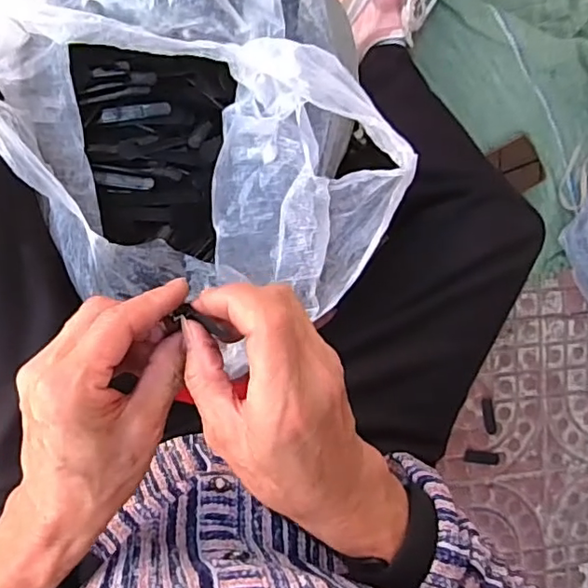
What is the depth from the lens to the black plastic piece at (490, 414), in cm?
86.4
